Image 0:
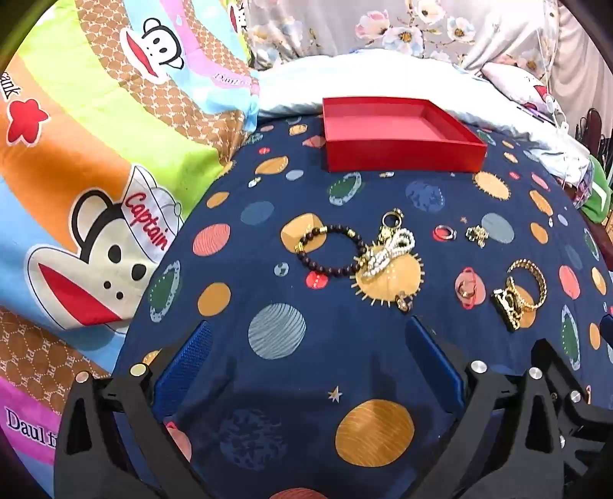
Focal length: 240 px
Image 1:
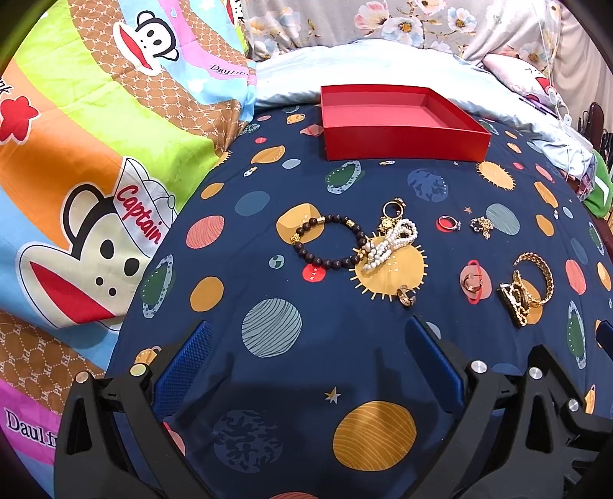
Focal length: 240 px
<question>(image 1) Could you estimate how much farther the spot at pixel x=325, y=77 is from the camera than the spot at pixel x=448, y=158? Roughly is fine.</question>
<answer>Around 209mm.</answer>
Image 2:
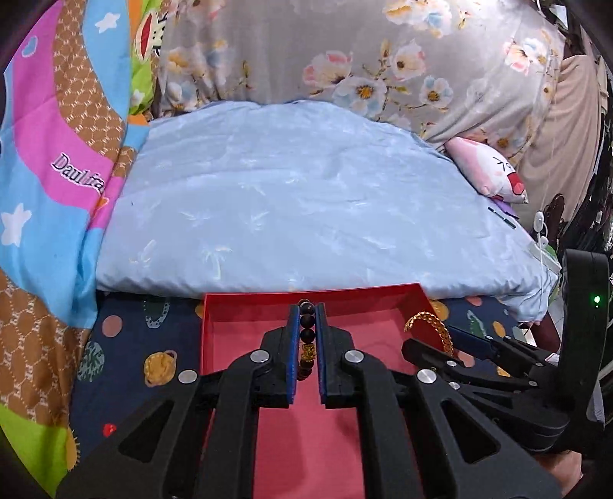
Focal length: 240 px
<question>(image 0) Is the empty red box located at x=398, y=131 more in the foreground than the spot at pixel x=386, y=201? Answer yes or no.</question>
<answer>No.</answer>
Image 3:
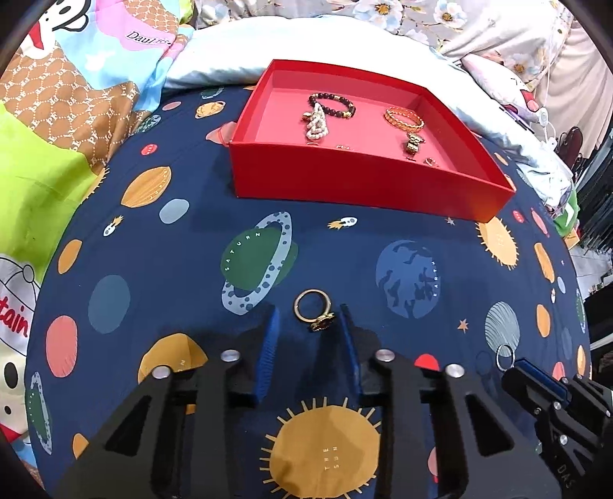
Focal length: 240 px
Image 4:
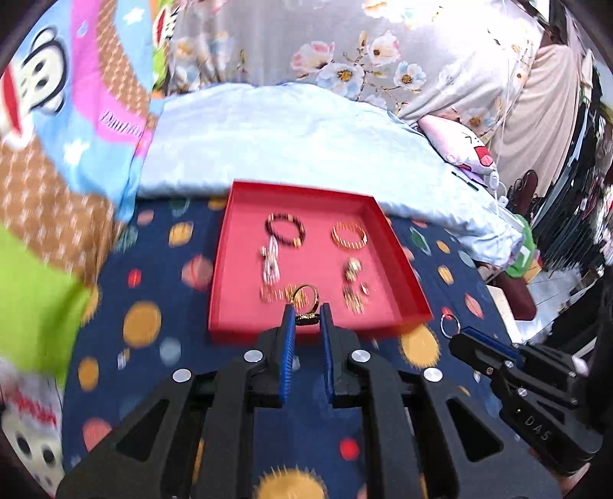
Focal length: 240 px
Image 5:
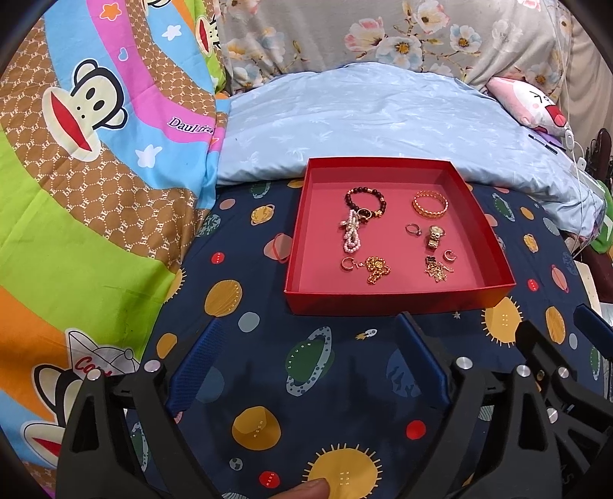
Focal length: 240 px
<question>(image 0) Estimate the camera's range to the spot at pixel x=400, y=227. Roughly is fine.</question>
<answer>Around 230mm.</answer>
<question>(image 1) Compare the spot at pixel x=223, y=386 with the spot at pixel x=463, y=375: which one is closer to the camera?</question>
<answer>The spot at pixel x=463, y=375.</answer>
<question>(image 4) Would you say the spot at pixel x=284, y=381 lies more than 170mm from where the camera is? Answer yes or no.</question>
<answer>No.</answer>
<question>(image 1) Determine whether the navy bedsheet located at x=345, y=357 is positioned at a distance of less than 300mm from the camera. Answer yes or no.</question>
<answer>Yes.</answer>
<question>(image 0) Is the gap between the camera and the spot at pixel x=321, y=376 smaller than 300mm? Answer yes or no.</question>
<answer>Yes.</answer>
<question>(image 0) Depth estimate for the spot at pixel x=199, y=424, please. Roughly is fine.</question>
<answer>Around 131mm.</answer>
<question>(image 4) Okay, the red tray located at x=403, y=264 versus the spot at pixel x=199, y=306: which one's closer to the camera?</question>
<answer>The spot at pixel x=199, y=306.</answer>
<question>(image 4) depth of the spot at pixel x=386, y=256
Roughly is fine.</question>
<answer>Around 343mm.</answer>
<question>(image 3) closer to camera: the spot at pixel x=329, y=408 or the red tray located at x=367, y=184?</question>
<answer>The spot at pixel x=329, y=408.</answer>
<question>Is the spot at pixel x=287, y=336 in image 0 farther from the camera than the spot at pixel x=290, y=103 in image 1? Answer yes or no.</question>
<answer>No.</answer>
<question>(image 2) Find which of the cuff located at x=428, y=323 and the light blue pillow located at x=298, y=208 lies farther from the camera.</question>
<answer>The light blue pillow.</answer>
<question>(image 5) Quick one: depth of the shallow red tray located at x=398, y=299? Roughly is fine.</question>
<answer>Around 198mm.</answer>
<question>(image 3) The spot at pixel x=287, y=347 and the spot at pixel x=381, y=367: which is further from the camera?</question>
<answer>The spot at pixel x=287, y=347.</answer>
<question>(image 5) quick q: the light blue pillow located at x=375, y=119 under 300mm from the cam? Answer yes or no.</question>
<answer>No.</answer>
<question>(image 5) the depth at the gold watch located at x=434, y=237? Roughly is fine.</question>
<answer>Around 268mm.</answer>
